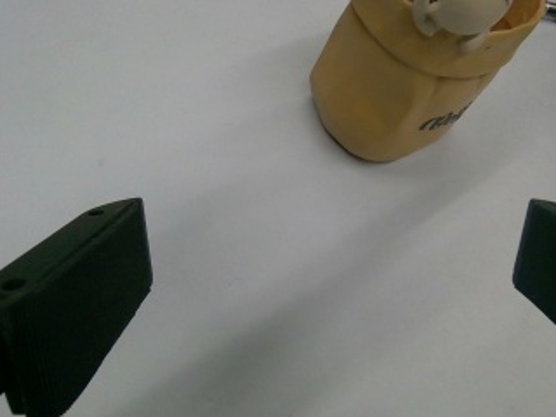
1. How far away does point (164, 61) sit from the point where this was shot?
20.4 cm
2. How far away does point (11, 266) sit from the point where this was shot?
6.5 cm
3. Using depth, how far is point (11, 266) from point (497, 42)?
16.0 cm
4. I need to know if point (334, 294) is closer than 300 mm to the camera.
yes
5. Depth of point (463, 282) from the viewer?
16.9 cm
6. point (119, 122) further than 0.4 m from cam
no
